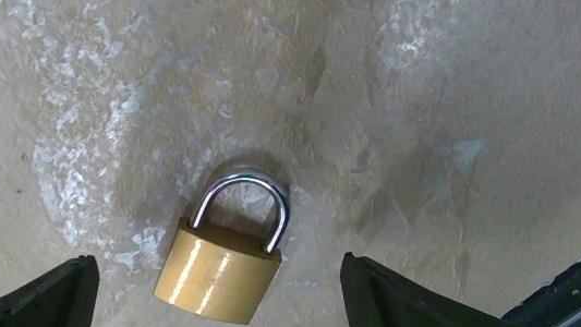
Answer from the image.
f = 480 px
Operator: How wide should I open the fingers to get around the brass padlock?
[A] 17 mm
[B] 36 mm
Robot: [B] 36 mm
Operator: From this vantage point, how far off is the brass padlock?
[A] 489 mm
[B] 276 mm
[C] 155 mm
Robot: [C] 155 mm
